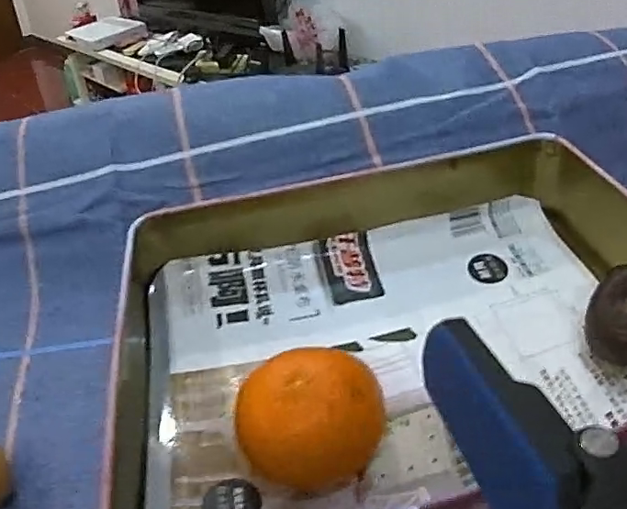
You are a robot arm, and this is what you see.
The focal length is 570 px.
Q1. For my depth test, please say which of the spot at pixel (317, 474) and the spot at pixel (426, 37) is the farther object.
A1. The spot at pixel (426, 37).

Q2. closer to camera: the spot at pixel (71, 149) or the spot at pixel (398, 500)?
A2. The spot at pixel (398, 500).

Q3. Looking at this photo, is the spot at pixel (433, 130) or the spot at pixel (594, 200) farther from where the picture was taken?
A3. The spot at pixel (433, 130).

Q4. What depth does the camera see the spot at pixel (526, 309) at, in centimeters?
A4. 22.6 centimeters.

